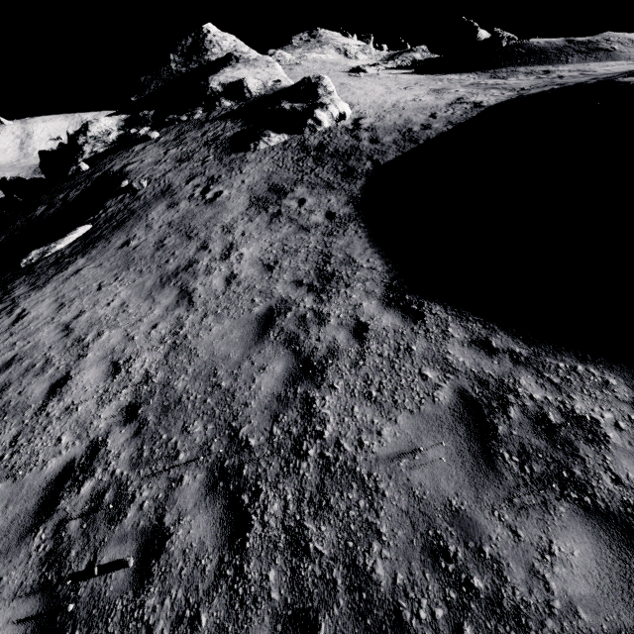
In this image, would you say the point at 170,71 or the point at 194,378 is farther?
the point at 170,71

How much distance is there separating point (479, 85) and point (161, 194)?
85.5 feet

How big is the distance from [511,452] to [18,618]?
5717 millimetres

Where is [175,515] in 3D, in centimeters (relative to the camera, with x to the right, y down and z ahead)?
(-173, 244, 389)

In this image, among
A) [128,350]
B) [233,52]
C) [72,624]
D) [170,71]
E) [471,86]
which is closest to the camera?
[72,624]

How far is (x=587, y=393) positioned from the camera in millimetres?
3992

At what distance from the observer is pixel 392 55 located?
153 ft

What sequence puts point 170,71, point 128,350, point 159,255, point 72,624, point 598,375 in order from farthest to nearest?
point 170,71, point 159,255, point 128,350, point 598,375, point 72,624

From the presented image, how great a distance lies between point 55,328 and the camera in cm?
778

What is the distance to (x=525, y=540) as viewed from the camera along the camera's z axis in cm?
298

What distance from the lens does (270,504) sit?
3.74 metres

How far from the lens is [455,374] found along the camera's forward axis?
4.57 metres

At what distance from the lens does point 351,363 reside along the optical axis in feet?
16.8

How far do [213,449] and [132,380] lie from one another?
8.32 ft

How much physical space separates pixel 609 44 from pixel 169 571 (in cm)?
4640

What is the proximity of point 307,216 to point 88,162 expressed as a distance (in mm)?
25651

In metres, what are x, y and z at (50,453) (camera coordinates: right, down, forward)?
(-4.16, 2.12, 4.94)

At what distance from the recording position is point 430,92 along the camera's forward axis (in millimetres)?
22859

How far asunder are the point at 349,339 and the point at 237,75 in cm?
3415

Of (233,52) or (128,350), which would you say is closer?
(128,350)

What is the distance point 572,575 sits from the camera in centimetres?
274

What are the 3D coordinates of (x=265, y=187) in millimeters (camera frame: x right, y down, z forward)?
(-2163, -5480, 13438)

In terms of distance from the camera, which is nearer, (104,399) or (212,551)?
(212,551)
